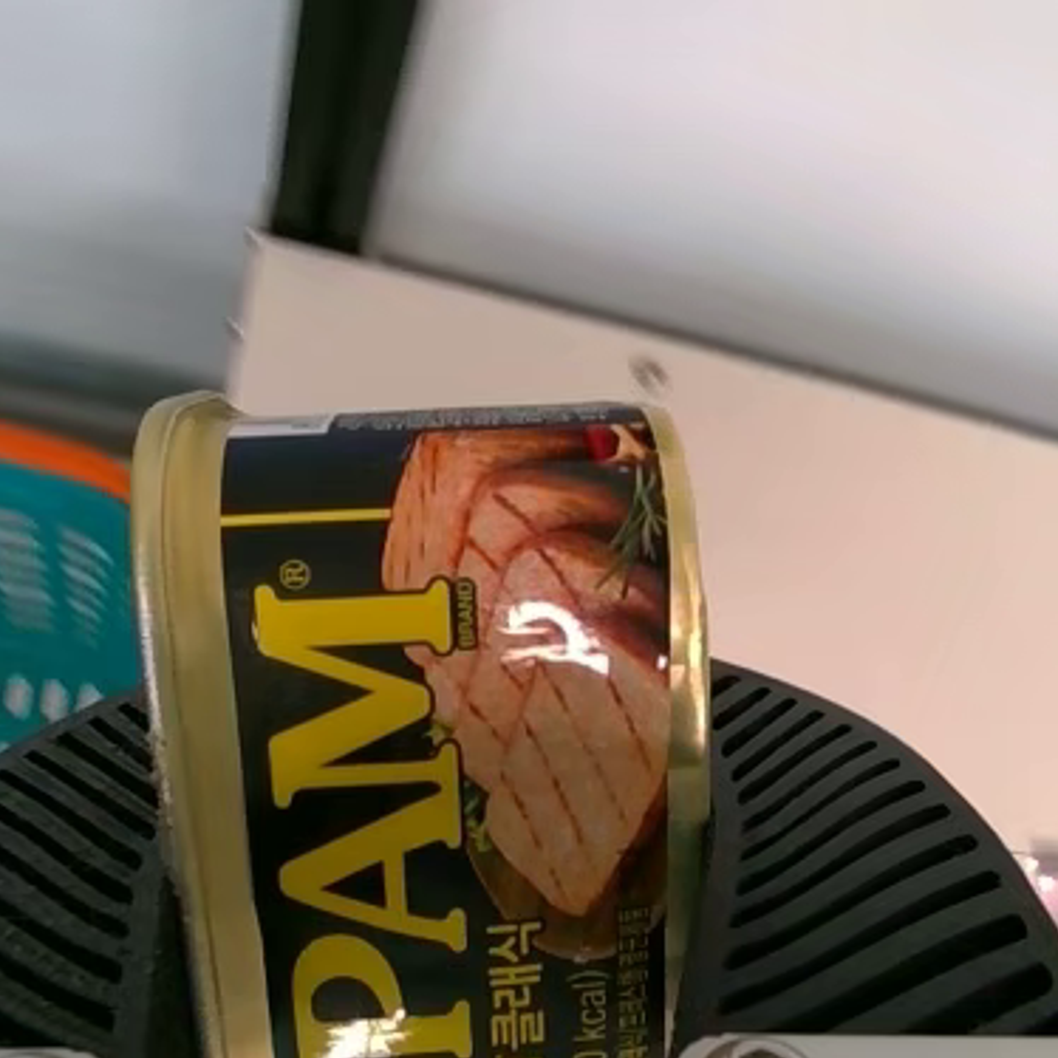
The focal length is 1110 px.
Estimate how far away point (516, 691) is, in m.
0.096
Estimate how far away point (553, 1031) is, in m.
0.103
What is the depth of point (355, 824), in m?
0.096
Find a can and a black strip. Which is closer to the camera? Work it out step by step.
Can: at (428, 635), depth: about 9.4 cm
Black strip: at (352, 43), depth: about 34.7 cm
Depths: 9.4 < 34.7
Answer: can
